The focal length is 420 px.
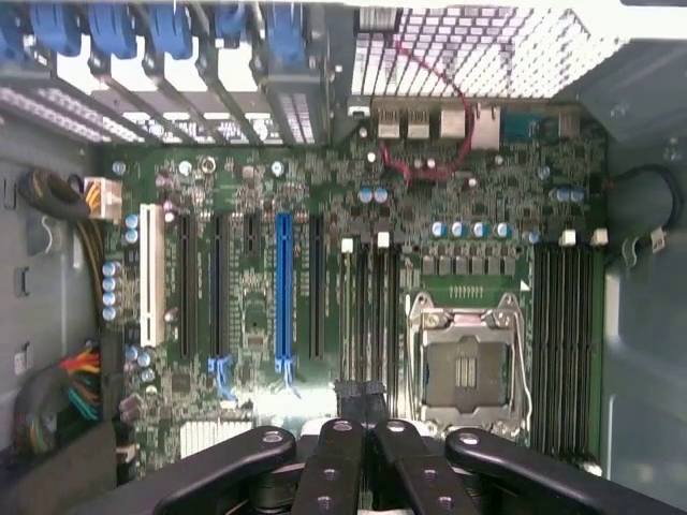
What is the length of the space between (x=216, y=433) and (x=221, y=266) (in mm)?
106

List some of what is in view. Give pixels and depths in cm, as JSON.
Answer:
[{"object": "CPU socket", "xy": [467, 365], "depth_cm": 27.3}]

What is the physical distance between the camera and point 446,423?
0.271 metres

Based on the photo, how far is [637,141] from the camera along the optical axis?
21.8 centimetres

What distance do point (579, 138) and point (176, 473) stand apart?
0.967 ft

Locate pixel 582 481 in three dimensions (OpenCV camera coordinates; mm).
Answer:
(48, 44, 83)

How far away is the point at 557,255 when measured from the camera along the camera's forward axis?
27.1 cm

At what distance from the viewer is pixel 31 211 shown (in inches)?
8.53

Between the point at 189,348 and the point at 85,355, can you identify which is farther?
the point at 189,348

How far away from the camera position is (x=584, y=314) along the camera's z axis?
273 millimetres

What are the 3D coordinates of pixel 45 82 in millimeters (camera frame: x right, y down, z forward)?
(-119, -73, 168)

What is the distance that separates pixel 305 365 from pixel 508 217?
163 mm

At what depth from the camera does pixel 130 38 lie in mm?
152

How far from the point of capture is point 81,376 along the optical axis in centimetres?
23.8

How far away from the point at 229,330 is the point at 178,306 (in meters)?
0.036

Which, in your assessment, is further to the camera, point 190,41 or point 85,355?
point 85,355

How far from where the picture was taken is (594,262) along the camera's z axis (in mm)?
273

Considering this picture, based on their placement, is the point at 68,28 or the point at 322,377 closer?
the point at 68,28
